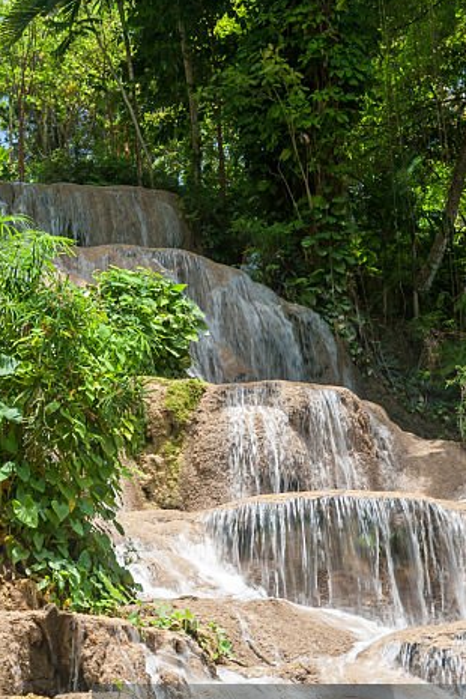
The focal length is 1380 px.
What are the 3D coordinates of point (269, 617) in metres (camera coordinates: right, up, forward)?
(0.23, -1.65, 8.45)

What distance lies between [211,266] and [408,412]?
2.89m

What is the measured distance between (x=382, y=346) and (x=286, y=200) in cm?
247

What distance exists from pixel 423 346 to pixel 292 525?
7.50 meters

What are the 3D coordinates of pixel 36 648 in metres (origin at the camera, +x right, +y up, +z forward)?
(-0.94, -1.43, 6.51)

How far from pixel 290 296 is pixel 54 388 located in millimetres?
9254

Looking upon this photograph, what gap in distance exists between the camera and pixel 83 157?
79.9 feet

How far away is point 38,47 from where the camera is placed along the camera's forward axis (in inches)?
955

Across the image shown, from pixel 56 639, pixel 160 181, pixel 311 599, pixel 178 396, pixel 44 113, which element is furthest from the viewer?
pixel 44 113

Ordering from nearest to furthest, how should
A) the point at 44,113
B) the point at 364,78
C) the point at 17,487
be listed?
the point at 17,487
the point at 364,78
the point at 44,113

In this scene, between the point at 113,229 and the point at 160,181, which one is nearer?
the point at 113,229

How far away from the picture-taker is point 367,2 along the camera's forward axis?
17098 millimetres

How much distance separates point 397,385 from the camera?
1655 cm

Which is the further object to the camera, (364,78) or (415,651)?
(364,78)

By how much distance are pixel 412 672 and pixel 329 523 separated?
224 cm

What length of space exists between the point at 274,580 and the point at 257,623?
5.26 feet

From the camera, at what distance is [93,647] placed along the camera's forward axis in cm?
659

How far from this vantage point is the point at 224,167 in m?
20.4

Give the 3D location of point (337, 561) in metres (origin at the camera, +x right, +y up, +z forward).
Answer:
(0.76, -1.54, 10.00)

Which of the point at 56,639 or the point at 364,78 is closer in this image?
the point at 56,639

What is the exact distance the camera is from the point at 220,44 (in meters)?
20.1

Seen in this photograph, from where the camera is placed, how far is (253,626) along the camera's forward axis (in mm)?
8272

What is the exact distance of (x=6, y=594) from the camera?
757cm
